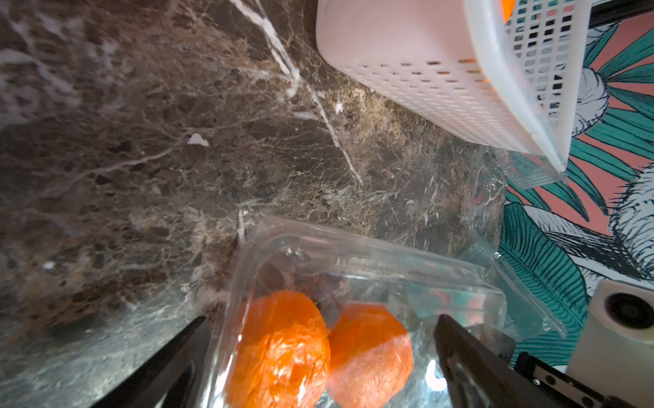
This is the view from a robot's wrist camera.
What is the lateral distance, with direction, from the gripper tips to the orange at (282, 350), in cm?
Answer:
Around 1.8 cm left.
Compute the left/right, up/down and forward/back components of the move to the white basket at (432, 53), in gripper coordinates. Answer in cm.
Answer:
Shift 4.6 cm right, 9.5 cm up and 4.7 cm forward.
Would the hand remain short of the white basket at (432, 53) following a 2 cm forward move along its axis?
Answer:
yes
